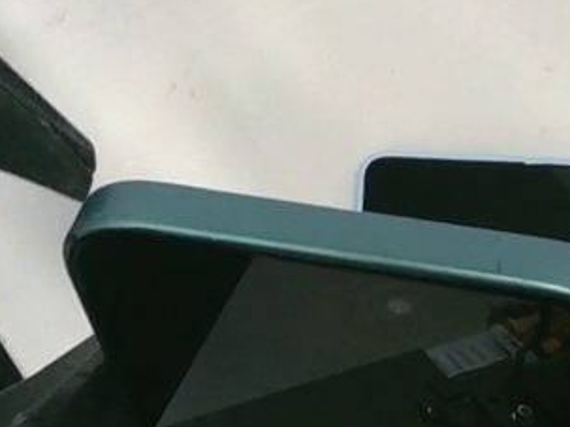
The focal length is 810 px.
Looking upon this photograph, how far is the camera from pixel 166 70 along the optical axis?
0.45 m

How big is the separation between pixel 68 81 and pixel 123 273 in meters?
0.37

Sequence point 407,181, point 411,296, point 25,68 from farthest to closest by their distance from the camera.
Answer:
point 25,68 > point 407,181 > point 411,296

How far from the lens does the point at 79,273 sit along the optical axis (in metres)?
0.11

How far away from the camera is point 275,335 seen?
0.356 ft

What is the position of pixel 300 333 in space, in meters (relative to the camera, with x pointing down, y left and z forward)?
(0.016, -0.002, 0.107)

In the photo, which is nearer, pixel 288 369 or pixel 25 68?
pixel 288 369

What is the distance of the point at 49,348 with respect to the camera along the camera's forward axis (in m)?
0.39

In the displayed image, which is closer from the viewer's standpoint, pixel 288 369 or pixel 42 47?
pixel 288 369

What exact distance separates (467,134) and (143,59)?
0.18 metres

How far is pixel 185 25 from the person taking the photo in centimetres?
45.8

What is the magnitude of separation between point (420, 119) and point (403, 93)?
0.02m

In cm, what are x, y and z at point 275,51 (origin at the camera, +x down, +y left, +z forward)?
(-8.8, 0.4, 44.8)

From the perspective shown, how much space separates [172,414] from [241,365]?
0.78 inches

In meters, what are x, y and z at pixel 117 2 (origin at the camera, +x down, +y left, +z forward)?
(-0.117, 0.092, 0.467)

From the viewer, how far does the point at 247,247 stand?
97 mm

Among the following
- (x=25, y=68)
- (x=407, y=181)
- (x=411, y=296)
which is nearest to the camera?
(x=411, y=296)

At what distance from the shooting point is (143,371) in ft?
0.39

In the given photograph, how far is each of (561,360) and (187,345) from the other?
0.05m

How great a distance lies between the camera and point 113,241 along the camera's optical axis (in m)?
0.10

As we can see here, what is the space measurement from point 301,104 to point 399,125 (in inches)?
2.09

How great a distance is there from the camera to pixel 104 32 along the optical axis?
18.12 inches

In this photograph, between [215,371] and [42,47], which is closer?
[215,371]
